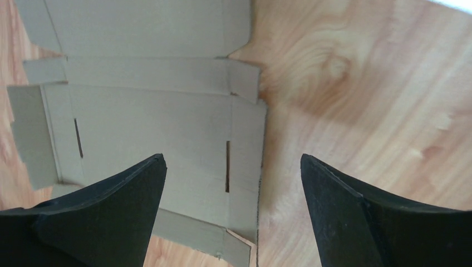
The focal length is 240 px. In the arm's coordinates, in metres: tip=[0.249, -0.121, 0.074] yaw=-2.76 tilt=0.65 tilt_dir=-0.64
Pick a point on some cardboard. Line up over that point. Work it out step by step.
Cardboard: pixel (144, 94)
Where the gripper would land: (254, 130)
Error right in the image ≈ -0.113 m
Error up in the image ≈ 0.025 m
Image right, in the arm's axes = (cos(yaw), sin(yaw)) = (cos(-2.76), sin(-2.76)) = (-0.928, -0.372)
Image up, in the arm's axes = (-sin(yaw), cos(yaw)) = (0.372, -0.928)
Move = error right × image right + error up × image up = -0.113 × (-0.928, -0.372) + 0.025 × (0.372, -0.928) = (0.114, 0.019) m
Goal = tip + move = (0.249, -0.121) + (0.114, 0.019) = (0.363, -0.102) m
Distance to move = √(0.114² + 0.019²) = 0.116 m
Lined up before moving (within 0.02 m)? 0.116 ≥ 0.02, so no
